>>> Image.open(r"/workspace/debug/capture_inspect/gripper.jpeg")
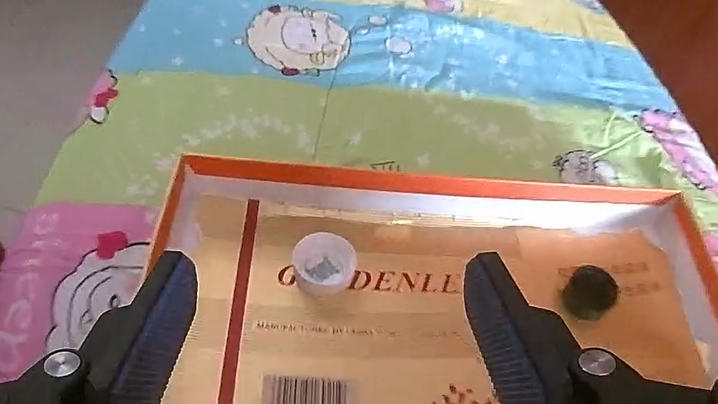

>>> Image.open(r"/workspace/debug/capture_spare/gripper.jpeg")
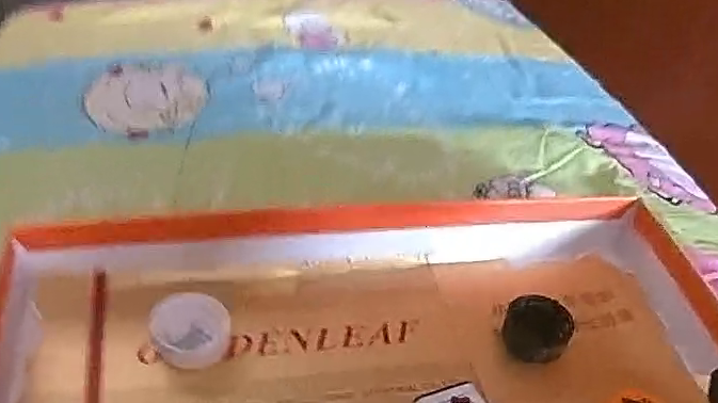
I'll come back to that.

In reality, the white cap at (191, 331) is 33 millimeters wide.
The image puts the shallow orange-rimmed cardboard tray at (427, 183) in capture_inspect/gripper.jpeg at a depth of 265 millimeters.
